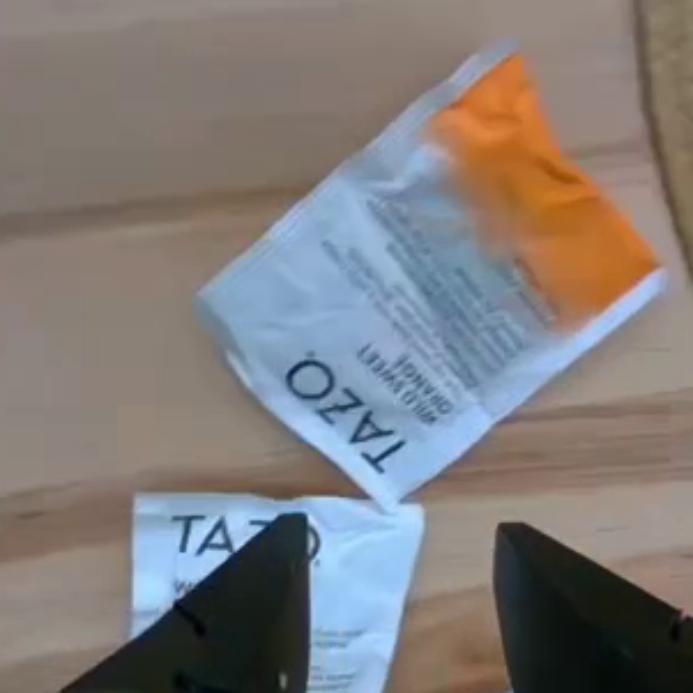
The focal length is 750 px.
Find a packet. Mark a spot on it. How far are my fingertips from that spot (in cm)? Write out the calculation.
Where the fingertips would meet: at (414, 552), depth ≈ 11.0 cm
Packet: at (447, 272), depth ≈ 15.3 cm
Forward = object depth - fingertip depth = 15.3 - 11.0 = 4.3 cm
Right of the fingertips ≈ 1.1 cm
Down from the fingertips ≈ -5.0 cm
Total distance = √(forward² + right² + down²) = √(4.3² + 1.1² + (-5.0)²) = 6.7 cm
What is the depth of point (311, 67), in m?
0.138
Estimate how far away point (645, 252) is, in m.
0.153
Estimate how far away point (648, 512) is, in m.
0.185
